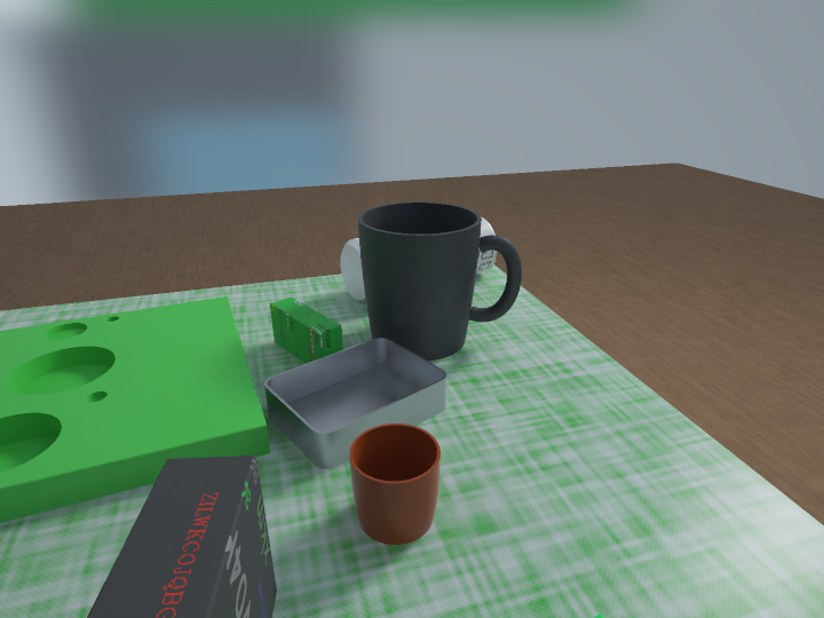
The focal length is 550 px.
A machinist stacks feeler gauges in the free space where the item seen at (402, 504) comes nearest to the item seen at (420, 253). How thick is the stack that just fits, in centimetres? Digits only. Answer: 11.0
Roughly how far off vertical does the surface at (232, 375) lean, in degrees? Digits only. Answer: 90
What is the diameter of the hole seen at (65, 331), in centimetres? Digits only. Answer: 2.5
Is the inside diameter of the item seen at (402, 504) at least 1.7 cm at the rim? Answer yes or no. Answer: Yes.
